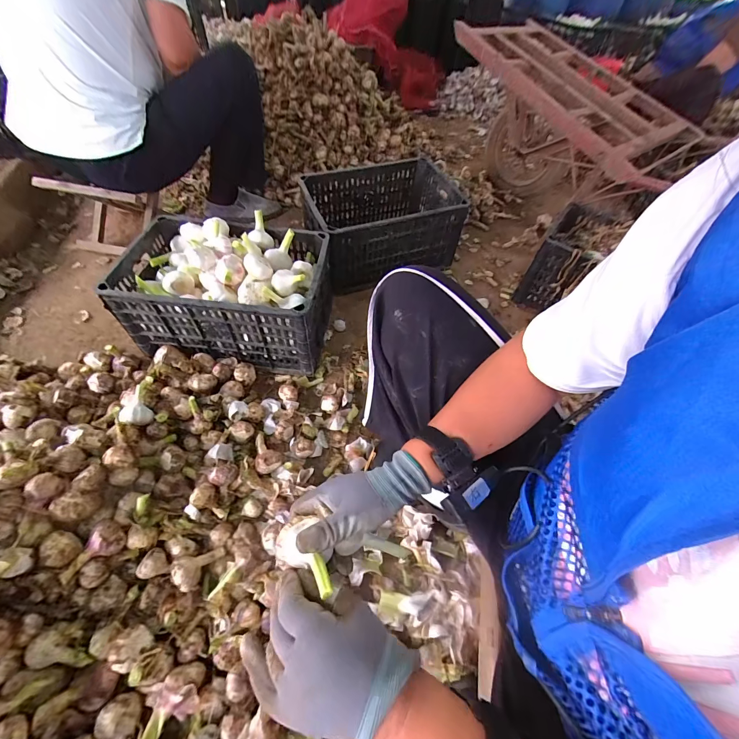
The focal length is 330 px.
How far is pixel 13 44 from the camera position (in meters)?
0.737

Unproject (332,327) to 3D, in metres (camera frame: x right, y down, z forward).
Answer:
(-0.107, -0.121, 0.953)

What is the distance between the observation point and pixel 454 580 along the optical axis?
1.869ft

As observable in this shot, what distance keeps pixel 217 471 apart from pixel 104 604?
23.6 centimetres

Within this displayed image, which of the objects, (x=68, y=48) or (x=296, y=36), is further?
(x=296, y=36)

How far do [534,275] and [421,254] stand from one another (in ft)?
1.150

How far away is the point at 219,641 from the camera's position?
49.7cm

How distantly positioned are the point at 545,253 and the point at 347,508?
3.084 feet

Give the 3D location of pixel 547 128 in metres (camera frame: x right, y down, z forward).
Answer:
(0.777, -1.054, 1.437)

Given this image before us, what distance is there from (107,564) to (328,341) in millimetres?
642

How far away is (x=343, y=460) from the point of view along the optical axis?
73.4 cm

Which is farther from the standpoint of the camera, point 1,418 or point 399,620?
point 1,418

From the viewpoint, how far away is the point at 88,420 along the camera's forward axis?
68.8cm

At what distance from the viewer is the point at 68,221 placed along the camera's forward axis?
122.9 centimetres

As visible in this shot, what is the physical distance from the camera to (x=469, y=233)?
1.316m

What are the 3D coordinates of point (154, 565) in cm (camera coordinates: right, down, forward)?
(-35.8, 32.6, 54.8)

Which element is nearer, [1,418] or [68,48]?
[1,418]

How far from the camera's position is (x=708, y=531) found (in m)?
0.140

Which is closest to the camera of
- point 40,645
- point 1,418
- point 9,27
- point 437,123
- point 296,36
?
point 40,645

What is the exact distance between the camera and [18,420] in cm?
61.1

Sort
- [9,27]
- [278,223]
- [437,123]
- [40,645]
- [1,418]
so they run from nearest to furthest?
[40,645]
[1,418]
[9,27]
[278,223]
[437,123]

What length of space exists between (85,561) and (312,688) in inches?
19.30

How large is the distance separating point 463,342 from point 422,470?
172 mm
